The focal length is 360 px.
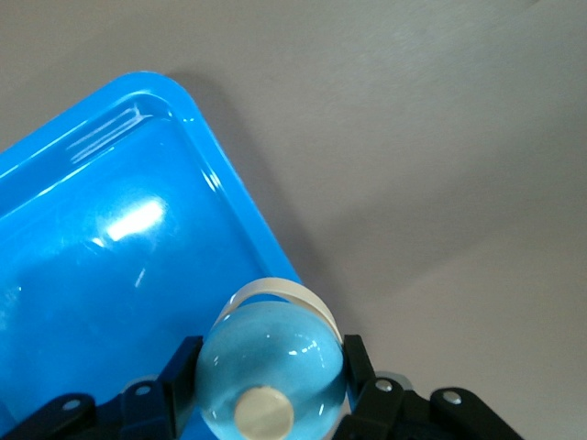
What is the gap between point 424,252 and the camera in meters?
0.261

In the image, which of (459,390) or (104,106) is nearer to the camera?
(459,390)

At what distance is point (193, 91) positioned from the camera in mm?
245

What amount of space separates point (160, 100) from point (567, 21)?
0.881ft

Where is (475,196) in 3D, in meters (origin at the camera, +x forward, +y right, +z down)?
(0.253, 0.129, -0.018)

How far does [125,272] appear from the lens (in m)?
0.265

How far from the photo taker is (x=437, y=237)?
0.259 meters

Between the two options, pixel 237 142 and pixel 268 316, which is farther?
pixel 237 142

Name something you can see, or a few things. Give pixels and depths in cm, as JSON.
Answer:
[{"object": "light-blue bell", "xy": [274, 362], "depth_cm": 11.7}]

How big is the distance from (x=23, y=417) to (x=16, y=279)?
0.376 feet

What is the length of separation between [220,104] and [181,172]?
0.056 metres

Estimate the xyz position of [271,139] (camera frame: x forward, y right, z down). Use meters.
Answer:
(0.250, -0.017, -0.057)

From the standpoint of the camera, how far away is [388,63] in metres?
0.239

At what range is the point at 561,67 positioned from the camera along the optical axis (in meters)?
0.237

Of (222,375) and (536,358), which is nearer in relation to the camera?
(222,375)

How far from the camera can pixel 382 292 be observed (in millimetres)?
267

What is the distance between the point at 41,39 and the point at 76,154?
0.083 meters

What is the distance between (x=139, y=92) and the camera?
0.214 meters
